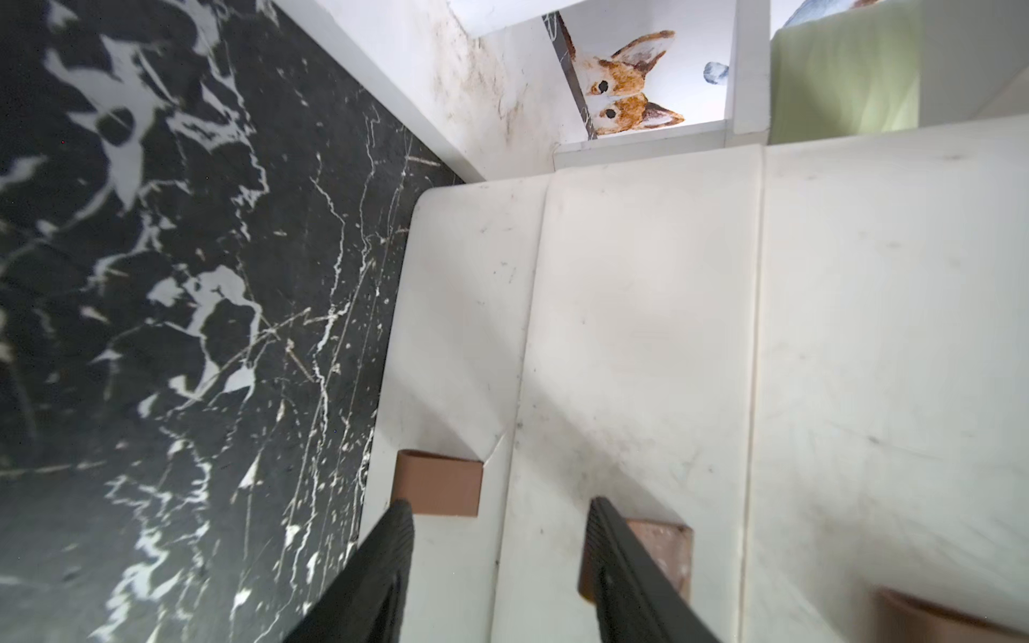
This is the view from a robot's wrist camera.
How long is the drawer handles located at (439, 482), as best you can tell? (in cm) Just the number.

3.4

Depth reading at the drawer handles located at (439, 482)? (in cm) Just the number.

14.1

